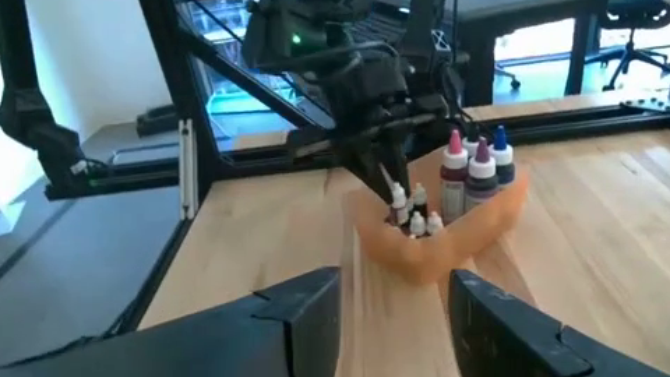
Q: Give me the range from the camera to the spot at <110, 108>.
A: 359.0 centimetres
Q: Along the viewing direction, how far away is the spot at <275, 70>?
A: 44.9 centimetres
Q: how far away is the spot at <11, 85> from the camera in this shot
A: 63.6 centimetres
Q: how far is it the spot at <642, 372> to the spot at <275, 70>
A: 42.7 centimetres
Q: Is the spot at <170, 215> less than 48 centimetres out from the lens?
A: no
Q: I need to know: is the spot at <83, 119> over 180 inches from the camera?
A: no
